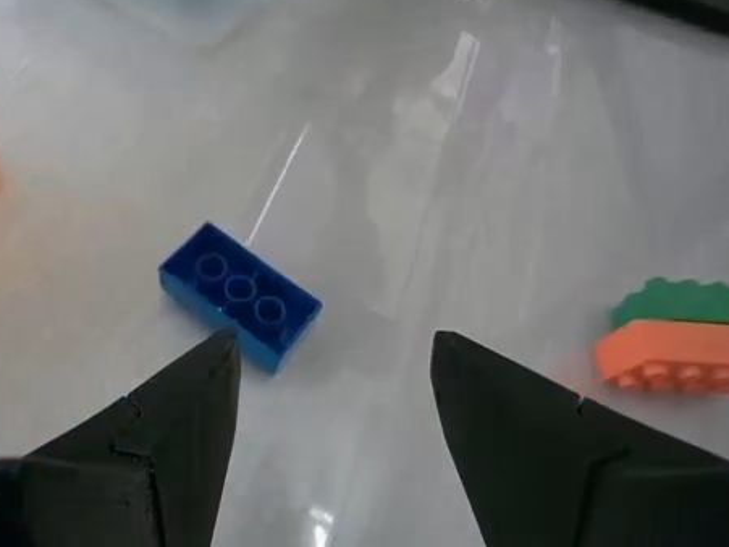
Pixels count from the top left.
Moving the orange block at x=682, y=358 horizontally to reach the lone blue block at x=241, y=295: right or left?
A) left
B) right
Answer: A) left
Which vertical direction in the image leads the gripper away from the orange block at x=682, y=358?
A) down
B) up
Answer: B) up
